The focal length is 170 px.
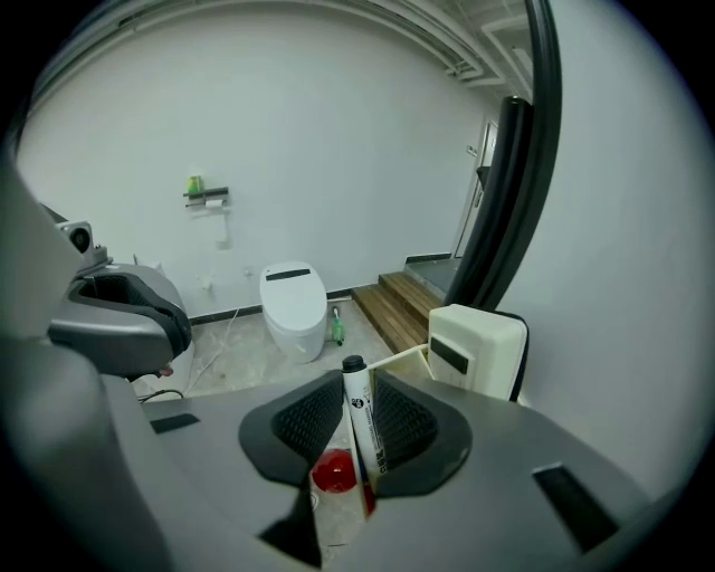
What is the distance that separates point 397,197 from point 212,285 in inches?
71.16

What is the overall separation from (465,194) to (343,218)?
1717 mm

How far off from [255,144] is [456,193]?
83.96 inches

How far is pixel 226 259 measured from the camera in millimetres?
1103

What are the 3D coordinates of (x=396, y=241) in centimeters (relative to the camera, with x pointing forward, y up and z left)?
(175.3, 47.7, -41.4)

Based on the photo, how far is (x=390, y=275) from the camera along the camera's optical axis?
1905 millimetres

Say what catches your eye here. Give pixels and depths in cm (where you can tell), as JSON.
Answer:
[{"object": "white box", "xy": [475, 349]}, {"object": "white toilet", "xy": [293, 307], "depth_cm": 92.0}, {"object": "white marker", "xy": [361, 416], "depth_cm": 9.9}, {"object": "green bottle", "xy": [335, 326], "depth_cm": 134.1}]

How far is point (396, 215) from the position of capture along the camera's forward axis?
1.570 meters

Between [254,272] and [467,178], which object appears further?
[467,178]

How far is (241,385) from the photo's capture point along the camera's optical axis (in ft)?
2.890

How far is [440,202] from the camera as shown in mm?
1729

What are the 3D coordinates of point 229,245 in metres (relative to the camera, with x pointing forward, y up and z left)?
(1.066, 0.307, 0.954)

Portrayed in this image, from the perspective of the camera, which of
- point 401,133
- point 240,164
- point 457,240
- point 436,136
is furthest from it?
point 457,240

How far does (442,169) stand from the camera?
1.503 m

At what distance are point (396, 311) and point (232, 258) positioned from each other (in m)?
1.455

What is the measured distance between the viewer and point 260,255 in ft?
4.001

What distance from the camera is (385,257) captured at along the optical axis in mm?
1806

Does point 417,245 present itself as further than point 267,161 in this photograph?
Yes
